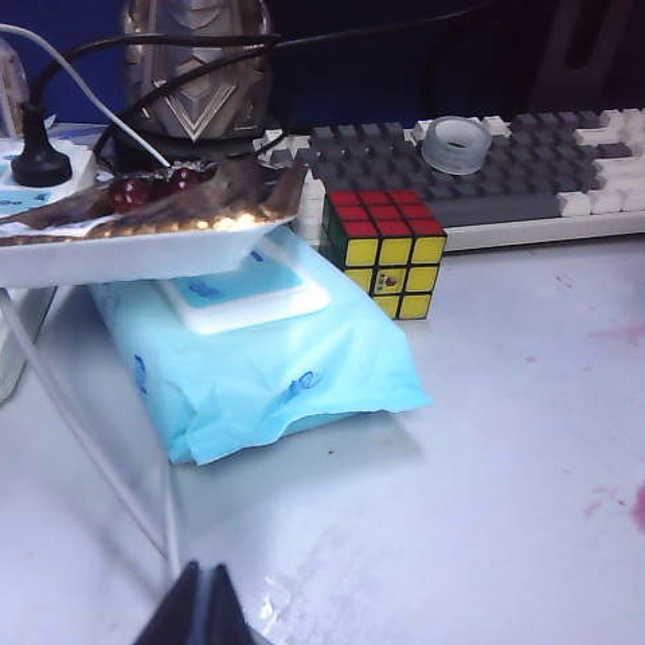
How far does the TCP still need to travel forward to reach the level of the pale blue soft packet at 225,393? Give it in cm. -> 12.9
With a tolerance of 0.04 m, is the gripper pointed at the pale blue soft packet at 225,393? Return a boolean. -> False
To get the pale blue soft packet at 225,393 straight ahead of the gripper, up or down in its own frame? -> down
